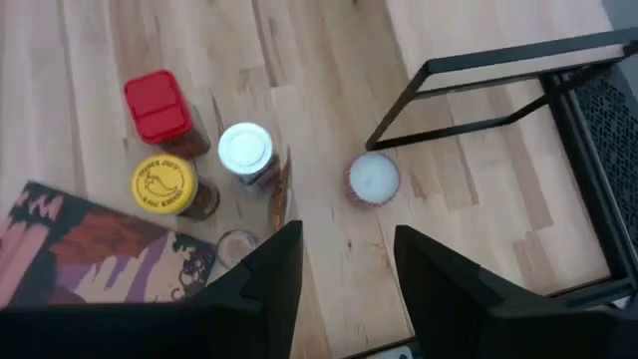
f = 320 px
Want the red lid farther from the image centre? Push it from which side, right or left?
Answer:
right
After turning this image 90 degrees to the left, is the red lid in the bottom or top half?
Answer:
bottom
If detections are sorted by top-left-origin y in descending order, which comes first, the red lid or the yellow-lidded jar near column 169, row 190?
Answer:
the yellow-lidded jar
